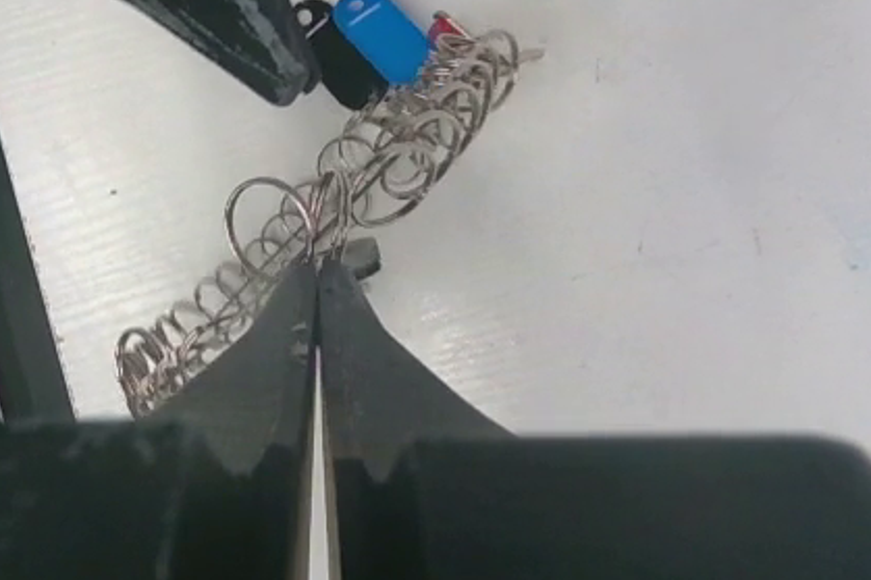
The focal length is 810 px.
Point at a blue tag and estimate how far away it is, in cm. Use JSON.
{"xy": [366, 15], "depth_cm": 29.6}
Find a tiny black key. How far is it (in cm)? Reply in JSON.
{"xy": [352, 82], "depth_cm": 30.4}
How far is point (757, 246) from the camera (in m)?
0.301
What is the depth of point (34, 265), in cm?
31.3
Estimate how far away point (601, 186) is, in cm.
30.3
